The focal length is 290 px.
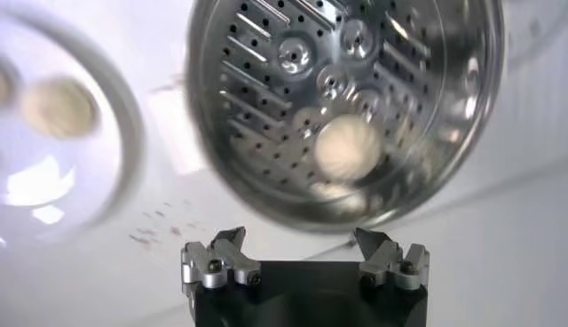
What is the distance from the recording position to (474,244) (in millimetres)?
421

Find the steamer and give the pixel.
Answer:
(266,107)

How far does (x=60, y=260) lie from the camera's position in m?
0.431

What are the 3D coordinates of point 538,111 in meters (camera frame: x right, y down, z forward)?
(0.472, -0.100, 0.541)

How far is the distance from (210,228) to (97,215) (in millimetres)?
169

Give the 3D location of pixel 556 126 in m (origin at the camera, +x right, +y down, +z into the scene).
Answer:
(0.462, -0.065, 0.496)

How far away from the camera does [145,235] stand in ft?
1.520

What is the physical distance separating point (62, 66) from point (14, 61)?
51 mm

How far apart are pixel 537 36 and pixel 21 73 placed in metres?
0.827

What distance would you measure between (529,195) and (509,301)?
0.174 m

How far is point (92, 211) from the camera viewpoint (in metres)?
0.431

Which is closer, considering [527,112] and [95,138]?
[95,138]

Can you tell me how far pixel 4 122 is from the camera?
379 millimetres

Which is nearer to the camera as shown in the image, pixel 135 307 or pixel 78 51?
pixel 78 51

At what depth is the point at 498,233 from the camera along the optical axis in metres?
0.415

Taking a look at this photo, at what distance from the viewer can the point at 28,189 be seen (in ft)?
1.318

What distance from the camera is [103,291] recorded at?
0.462m

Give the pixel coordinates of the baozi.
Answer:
[351, 147]
